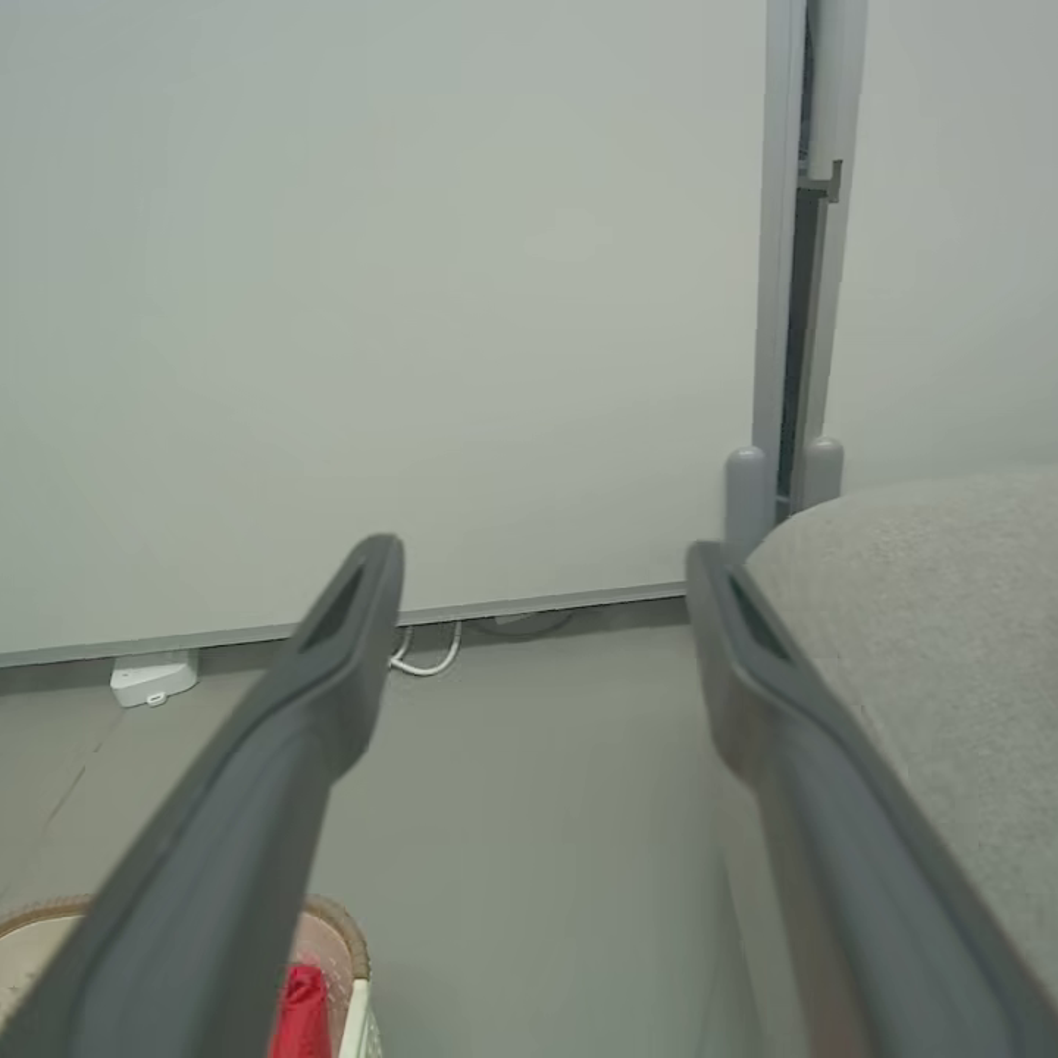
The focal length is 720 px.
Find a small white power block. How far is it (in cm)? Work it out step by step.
Position in the image: (153, 678)
Edge pixels: (110, 684), (197, 673)
Size in pixels = √((197 - 110)² + (684 - 673)²) = 88 px
Physical size ≈ 10.0 cm
Depth = focal length · physical size / size in pixels = 720 · 10.0 / 88 = 81.8 cm
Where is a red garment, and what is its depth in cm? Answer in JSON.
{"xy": [310, 1008], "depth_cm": 45.7}
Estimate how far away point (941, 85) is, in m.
0.56
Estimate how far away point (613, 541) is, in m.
0.78
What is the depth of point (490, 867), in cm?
63.4
